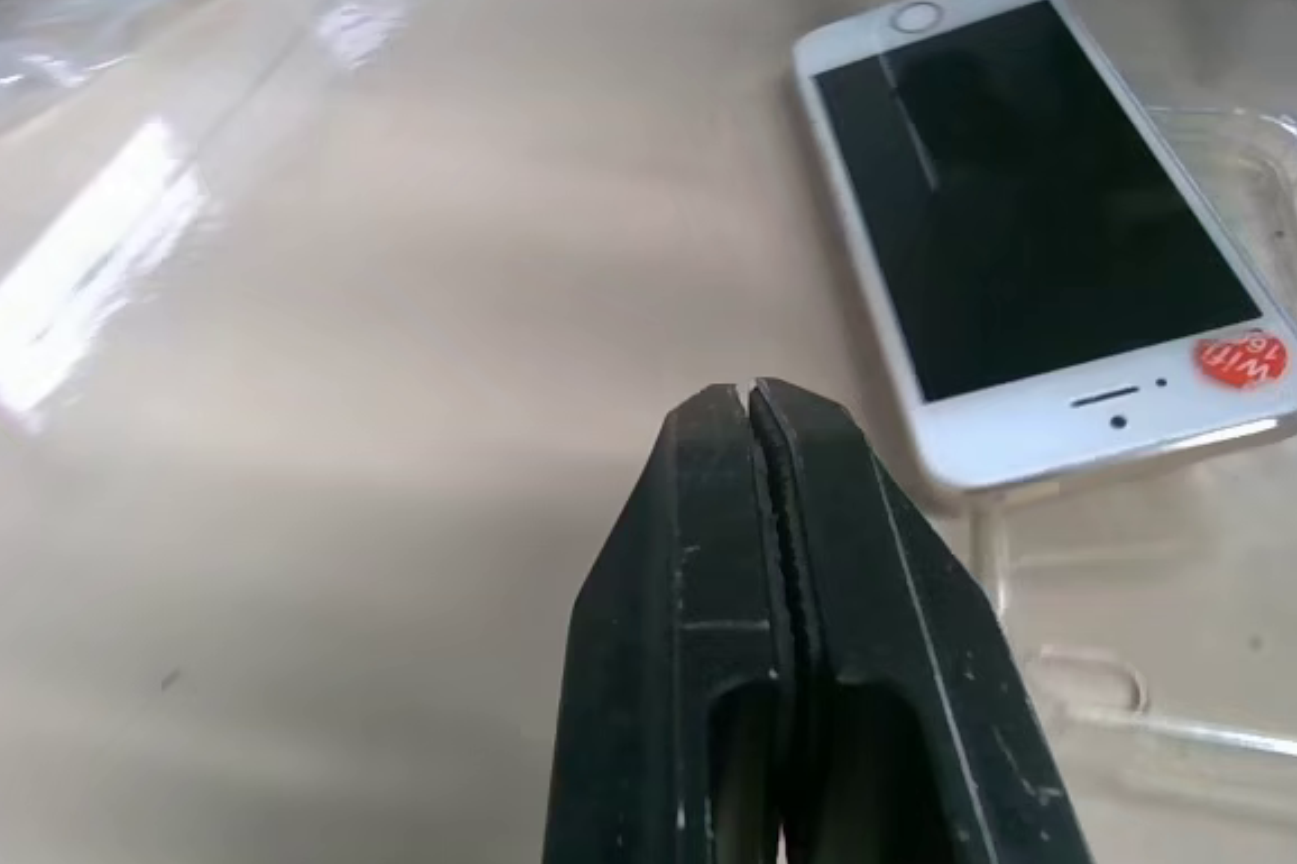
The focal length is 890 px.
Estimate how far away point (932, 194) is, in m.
0.158
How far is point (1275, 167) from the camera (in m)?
0.163
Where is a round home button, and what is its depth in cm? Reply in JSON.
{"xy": [916, 16], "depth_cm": 18.8}
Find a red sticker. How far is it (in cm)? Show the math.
Location: (1244, 362)
Edge pixels: (1201, 368), (1287, 353)
Size in pixels = sqrt((1287 - 1201)**2 + (368 - 353)**2) = 87 px
Actual size ~ 1.2 cm
Distance = focal length * actual size / size in pixels = 890 * 1.2 / 87 = 12.3 cm
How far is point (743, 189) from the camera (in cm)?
17.6
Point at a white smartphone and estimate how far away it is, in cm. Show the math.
Location: (1075, 324)
Edge pixels: (862, 292), (1195, 184)
Size in pixels = sqrt((1195 - 862)**2 + (292 - 184)**2) = 350 px
Actual size ~ 5.8 cm
Distance = focal length * actual size / size in pixels = 890 * 5.8 / 350 = 14.7 cm
